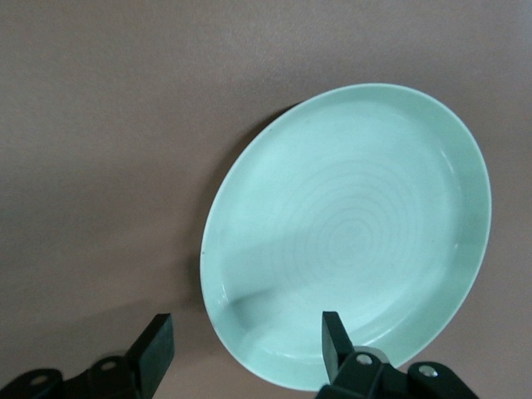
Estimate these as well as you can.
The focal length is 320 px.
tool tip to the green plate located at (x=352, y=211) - 88 mm
